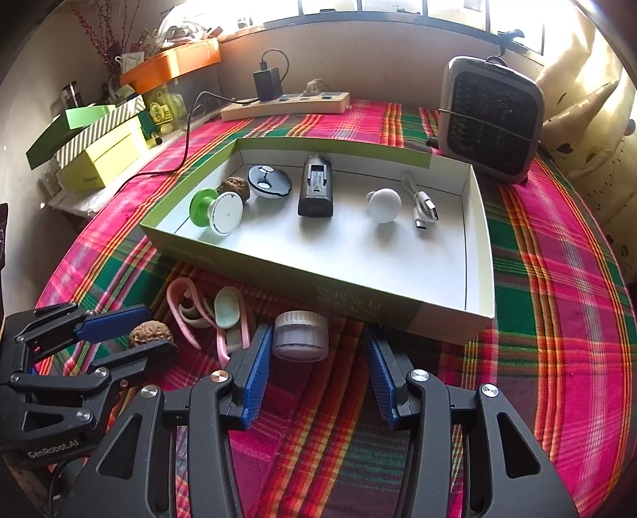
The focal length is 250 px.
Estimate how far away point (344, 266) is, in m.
0.157
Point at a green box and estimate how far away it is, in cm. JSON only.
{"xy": [255, 261], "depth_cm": 12.3}
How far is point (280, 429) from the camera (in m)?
0.101
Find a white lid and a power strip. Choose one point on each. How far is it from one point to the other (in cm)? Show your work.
White lid: pixel (301, 336), depth ≈ 10.5 cm
Power strip: pixel (285, 104), depth ≈ 36.9 cm
Difference in the image plane ≈ 32.6 cm
Depth difference = 36.9 − 10.5 = 26.4 cm
Straight-line distance = √(difference in the image plane² + depth difference²) = √(32.6² + 26.4²) = 41.9 cm
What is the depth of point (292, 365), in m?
0.122
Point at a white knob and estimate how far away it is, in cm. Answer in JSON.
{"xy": [383, 205], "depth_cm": 16.4}
